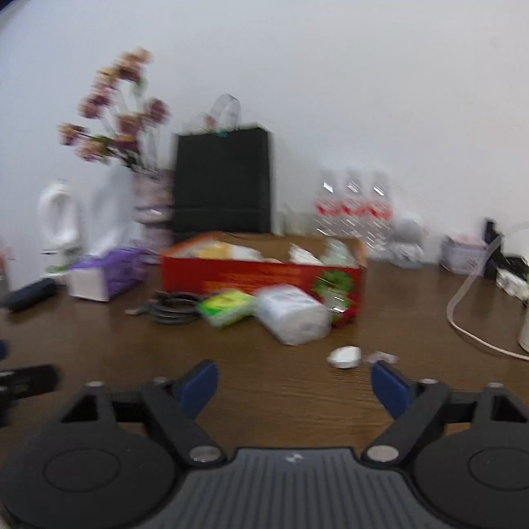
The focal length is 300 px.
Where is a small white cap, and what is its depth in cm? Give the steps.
Pixel: (344, 356)
Opposite edges: (327, 357), (361, 357)
Apparent span = 361 - 327 = 34 px
True span ≈ 3.6 cm
Distance from the camera = focal length × true span / apparent span = 300 × 3.6 / 34 = 31.8 cm
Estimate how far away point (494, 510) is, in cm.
3.4
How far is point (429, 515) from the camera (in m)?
0.04
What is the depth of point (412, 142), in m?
0.64
